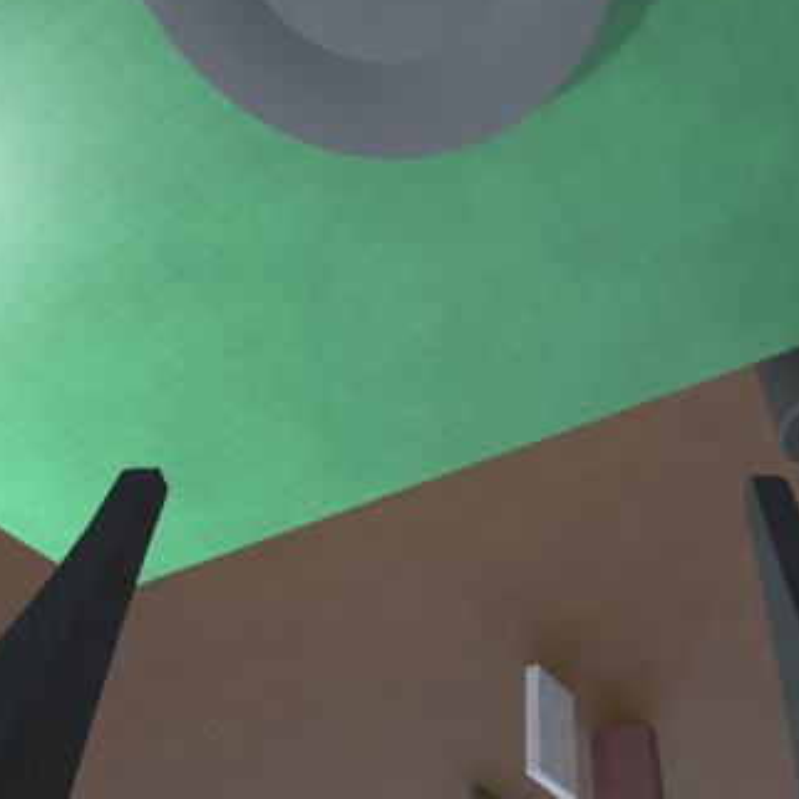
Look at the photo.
Input: Looking at this frame, should the TCP go left to align with the plate near <393, 18>? True or false?
Output: True
Input: Is the arm lined up on point <383, 45>, give or take 4 cm? True or false?
Output: False
Input: left or right of the gripper, point <378, 172>?
Output: Left
Input: What is the depth value of point <378, 172>? Use cm.
Output: Around 45.1 cm
